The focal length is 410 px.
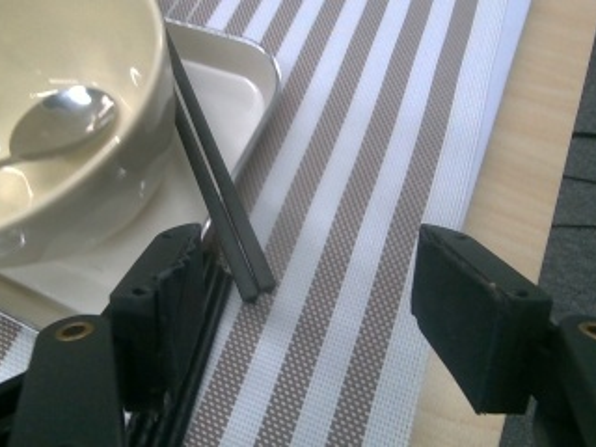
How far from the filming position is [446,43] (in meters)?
0.214

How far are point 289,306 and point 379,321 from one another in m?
0.035

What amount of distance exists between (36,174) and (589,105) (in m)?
1.175

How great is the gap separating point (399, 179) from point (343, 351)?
0.256 feet

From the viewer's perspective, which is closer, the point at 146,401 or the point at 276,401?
the point at 146,401

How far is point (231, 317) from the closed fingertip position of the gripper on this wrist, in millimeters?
60

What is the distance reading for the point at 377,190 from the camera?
0.179 meters

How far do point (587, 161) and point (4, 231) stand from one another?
1.100 metres

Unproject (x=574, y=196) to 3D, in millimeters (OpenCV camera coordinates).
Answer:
(582, -57, 889)

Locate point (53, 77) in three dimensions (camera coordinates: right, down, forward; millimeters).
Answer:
(-110, -66, 174)

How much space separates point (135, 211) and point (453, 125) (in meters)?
0.147

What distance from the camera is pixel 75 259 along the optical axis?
16.2cm

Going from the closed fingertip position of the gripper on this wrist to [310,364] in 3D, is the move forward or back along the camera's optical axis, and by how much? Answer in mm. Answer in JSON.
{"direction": "forward", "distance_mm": 38}

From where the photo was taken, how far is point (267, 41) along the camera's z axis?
21.5cm

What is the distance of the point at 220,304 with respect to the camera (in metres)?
0.157

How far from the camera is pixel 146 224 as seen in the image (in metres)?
0.169

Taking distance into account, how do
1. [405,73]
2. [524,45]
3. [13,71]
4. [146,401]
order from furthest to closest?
1. [524,45]
2. [405,73]
3. [13,71]
4. [146,401]

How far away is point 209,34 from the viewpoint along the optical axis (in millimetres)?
193

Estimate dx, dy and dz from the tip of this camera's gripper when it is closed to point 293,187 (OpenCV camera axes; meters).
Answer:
(-0.004, -0.023, 0.067)

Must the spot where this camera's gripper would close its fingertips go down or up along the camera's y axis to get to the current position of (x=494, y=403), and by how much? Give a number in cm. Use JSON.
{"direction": "down", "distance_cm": 2.5}

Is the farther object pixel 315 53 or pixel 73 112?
pixel 315 53

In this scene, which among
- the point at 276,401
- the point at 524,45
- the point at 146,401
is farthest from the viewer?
the point at 524,45

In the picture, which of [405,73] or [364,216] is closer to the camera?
[364,216]

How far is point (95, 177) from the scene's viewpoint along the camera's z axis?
0.106m

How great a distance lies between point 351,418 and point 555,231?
87.2 centimetres

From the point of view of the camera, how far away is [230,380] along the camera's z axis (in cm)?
14.7

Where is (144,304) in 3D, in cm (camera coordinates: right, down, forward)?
(-2.5, 1.3, 6.6)
